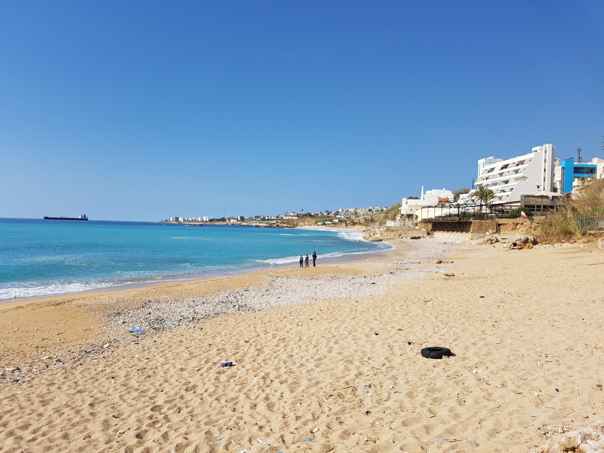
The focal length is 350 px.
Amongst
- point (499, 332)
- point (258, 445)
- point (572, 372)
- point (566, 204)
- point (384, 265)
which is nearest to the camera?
point (258, 445)

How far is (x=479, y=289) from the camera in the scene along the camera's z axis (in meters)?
12.5

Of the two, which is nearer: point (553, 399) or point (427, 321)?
point (553, 399)

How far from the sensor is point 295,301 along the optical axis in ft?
42.6

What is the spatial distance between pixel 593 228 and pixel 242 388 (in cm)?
2694

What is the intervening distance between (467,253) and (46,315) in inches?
1168

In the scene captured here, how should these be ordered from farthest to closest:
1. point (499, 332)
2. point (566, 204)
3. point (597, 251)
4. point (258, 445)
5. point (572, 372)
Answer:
1. point (566, 204)
2. point (597, 251)
3. point (499, 332)
4. point (572, 372)
5. point (258, 445)

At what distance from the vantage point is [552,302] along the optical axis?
9422 mm

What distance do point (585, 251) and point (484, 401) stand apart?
19.7m

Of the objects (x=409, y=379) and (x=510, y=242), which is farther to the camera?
(x=510, y=242)

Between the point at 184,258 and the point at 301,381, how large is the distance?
28.9 metres

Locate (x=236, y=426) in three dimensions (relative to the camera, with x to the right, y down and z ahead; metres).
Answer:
(-0.83, 2.53, 4.40)

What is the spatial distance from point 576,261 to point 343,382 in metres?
16.6

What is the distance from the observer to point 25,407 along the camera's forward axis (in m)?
5.14

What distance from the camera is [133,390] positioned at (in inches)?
222

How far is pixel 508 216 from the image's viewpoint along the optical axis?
5197cm

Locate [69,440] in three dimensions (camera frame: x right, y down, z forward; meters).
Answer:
(-2.87, 2.64, 4.29)

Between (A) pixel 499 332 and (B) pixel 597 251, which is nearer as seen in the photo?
(A) pixel 499 332

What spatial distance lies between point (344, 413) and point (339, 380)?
104 cm

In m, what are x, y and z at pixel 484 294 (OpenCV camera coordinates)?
(6.06, 2.26, 11.52)

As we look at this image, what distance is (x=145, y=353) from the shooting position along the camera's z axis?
7.48 m

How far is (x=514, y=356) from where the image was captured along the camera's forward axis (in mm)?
5898

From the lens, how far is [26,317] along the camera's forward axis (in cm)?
1086
